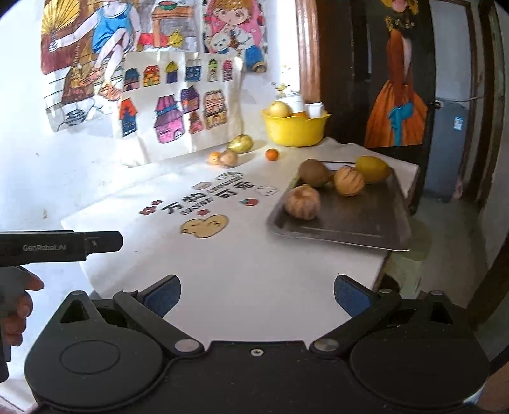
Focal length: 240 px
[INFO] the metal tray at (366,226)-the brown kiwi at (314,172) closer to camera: The metal tray.
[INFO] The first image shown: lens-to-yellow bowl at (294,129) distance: 61.1 cm.
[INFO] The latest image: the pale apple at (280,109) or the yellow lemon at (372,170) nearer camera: The yellow lemon.
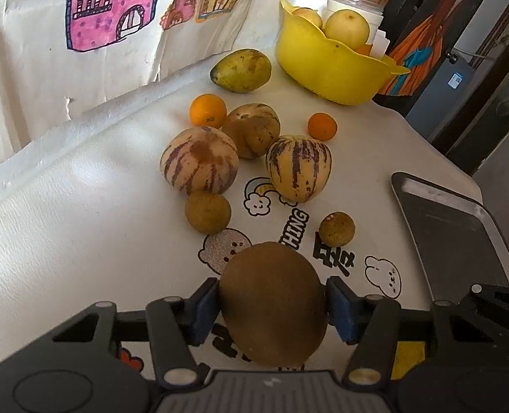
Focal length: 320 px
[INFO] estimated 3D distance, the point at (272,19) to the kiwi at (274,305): 44.1 cm.
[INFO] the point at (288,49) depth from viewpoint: 40.2 cm.
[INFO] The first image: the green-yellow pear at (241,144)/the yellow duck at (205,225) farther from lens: The green-yellow pear.
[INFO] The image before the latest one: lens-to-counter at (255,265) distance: 26.7 cm.
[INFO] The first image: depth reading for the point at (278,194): 42.0 cm.
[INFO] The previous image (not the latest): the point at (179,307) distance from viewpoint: 21.6 cm.
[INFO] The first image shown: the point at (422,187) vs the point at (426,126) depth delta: 27.8 cm.
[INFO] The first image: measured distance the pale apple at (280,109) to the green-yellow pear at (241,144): 14.1 cm.
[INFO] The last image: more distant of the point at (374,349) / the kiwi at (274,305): The kiwi at (274,305).
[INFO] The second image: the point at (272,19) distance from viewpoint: 41.9 cm.
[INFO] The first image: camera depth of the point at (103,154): 40.8 cm.
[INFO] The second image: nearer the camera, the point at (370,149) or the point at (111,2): The point at (111,2).
